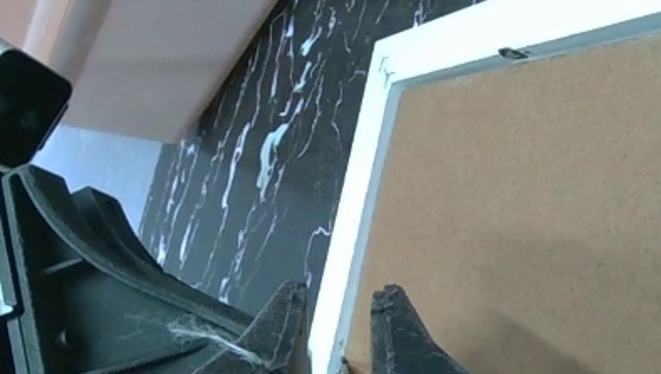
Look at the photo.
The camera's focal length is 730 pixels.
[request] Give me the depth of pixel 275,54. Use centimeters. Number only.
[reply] 42.0
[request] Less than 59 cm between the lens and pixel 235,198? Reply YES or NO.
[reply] YES
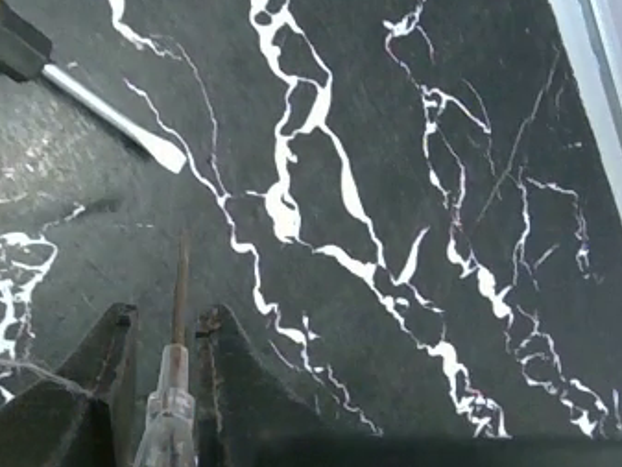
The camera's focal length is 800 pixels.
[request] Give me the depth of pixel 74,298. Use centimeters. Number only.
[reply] 21.5
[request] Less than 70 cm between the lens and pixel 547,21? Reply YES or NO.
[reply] YES
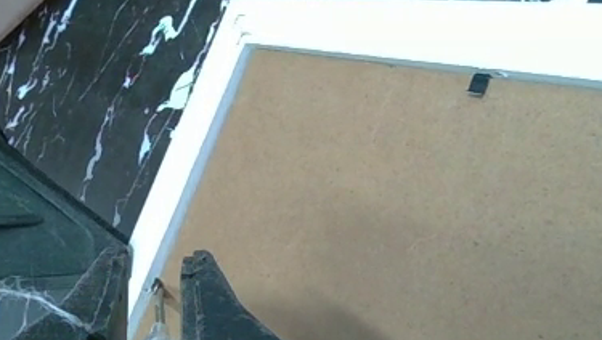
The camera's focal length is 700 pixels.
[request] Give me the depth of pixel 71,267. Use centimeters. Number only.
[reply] 22.8
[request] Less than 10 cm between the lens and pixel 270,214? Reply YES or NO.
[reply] NO
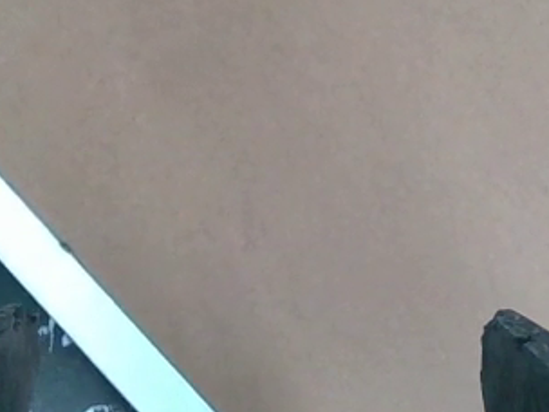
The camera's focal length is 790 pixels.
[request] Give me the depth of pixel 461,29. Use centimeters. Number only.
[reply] 30.4
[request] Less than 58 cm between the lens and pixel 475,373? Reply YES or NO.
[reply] YES
